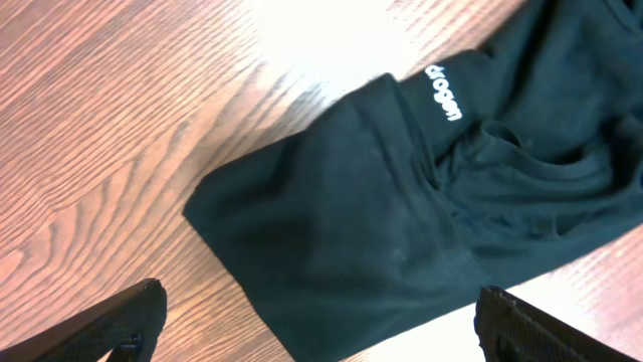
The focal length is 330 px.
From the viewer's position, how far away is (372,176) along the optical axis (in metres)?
0.256

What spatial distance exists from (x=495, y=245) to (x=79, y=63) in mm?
372

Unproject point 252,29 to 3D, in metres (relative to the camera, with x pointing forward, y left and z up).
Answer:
(0.252, 0.054, 0.118)

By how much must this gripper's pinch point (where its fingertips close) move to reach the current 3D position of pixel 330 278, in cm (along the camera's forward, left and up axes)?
(17.8, -0.7, -4.7)

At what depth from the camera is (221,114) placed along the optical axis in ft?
0.866

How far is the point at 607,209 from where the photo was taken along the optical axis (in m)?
0.267

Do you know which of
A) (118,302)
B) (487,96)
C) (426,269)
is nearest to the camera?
(118,302)

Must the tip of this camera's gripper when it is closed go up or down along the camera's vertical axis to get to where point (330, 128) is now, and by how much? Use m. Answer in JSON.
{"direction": "up", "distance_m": 0.075}

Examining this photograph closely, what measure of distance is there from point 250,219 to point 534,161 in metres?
0.223

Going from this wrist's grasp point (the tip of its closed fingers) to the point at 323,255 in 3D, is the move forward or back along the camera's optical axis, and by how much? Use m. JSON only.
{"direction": "forward", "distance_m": 0.174}

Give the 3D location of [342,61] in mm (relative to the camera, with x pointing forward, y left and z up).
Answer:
(260, -16, 95)

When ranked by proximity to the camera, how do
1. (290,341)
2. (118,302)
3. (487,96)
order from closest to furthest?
(118,302), (487,96), (290,341)

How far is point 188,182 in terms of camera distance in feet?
0.899

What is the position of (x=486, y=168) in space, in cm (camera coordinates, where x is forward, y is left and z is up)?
(25.0, -12.7, 1.0)

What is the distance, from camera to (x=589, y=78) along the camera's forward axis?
0.801ft

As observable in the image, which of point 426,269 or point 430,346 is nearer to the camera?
point 426,269

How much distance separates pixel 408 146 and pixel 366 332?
169 mm

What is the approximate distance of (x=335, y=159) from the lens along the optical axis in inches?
10.02

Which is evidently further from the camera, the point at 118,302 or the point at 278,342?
the point at 278,342

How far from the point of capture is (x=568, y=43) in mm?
236

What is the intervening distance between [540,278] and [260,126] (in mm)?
291

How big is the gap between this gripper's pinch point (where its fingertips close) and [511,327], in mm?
50

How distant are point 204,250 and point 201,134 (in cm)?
10.2

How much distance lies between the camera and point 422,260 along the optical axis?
0.889 ft

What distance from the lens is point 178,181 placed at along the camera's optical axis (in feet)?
0.897

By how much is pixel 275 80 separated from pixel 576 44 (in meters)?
0.227

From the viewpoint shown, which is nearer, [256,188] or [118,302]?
[118,302]
